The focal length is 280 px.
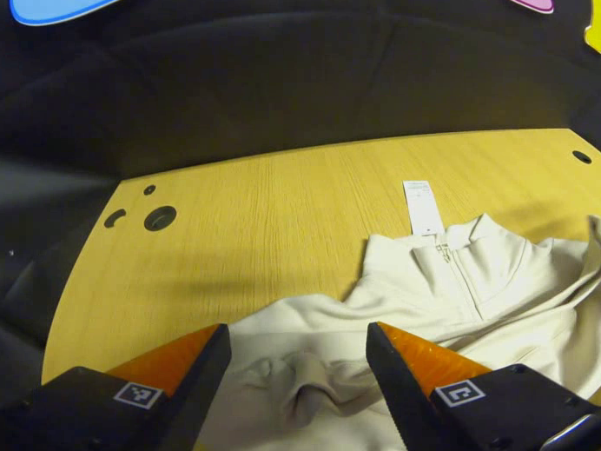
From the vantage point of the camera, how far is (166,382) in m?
0.081

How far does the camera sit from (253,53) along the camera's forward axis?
0.248 m

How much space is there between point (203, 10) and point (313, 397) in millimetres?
400

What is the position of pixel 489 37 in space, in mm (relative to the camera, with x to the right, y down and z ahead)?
(249, -268, 214)

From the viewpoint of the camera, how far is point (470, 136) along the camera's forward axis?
42.5 centimetres

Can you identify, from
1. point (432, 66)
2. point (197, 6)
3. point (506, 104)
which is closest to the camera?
point (197, 6)

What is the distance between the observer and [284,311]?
0.787 feet

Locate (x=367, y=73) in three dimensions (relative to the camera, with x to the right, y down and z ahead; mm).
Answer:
(87, -216, 295)

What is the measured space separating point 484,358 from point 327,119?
15.12 inches

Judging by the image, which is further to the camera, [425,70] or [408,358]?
[425,70]

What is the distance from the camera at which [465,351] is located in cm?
18.6

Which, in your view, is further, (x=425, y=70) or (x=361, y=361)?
(x=425, y=70)

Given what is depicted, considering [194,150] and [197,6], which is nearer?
[197,6]

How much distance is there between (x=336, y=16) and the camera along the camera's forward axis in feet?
0.693

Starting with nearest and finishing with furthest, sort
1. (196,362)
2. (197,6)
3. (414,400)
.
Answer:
(414,400) → (196,362) → (197,6)

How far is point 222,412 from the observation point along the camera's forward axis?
0.179m

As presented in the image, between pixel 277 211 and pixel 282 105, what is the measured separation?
160mm

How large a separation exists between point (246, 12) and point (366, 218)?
29.7cm

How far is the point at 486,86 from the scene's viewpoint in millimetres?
312

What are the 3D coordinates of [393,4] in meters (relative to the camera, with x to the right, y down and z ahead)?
(0.101, -0.260, 0.190)

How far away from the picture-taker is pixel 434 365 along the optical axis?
93 mm

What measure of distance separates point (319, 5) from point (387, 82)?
0.514 ft

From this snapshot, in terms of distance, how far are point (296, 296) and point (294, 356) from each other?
63 mm
